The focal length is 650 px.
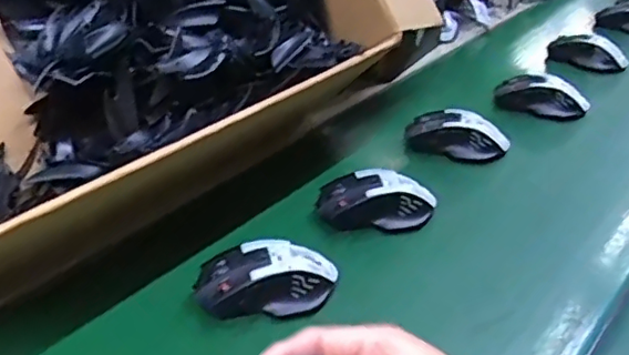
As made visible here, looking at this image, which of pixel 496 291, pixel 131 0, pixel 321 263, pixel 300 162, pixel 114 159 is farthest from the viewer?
pixel 300 162

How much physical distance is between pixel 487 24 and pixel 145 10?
2.171 ft

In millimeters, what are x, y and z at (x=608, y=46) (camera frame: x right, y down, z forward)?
(447, -199, 982)

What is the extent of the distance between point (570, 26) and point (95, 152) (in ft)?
3.235

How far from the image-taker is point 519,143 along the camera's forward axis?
0.768m

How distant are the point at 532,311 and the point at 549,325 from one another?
0.025m

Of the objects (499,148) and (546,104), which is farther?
(546,104)

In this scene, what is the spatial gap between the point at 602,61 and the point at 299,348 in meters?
0.796

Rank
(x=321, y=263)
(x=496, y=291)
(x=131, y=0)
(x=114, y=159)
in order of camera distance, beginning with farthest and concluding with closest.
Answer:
(x=496, y=291), (x=131, y=0), (x=114, y=159), (x=321, y=263)

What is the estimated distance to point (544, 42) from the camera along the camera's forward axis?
1.184 metres

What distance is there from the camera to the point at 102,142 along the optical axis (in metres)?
0.636

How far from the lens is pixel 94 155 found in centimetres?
63.1

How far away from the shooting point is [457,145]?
747mm

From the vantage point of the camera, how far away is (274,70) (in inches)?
26.57

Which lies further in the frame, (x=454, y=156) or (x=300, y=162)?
(x=300, y=162)

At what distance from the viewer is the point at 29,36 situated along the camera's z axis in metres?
0.670

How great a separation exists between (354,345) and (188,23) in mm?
455

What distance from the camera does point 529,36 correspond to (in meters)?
1.186

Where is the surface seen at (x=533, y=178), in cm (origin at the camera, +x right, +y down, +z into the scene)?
(25.3, 0.1, 74.9)

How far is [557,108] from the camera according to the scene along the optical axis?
830 millimetres

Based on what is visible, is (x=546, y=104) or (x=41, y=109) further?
(x=546, y=104)

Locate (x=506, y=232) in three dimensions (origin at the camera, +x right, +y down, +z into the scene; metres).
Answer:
(0.226, 0.064, 0.759)

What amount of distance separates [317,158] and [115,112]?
353 millimetres
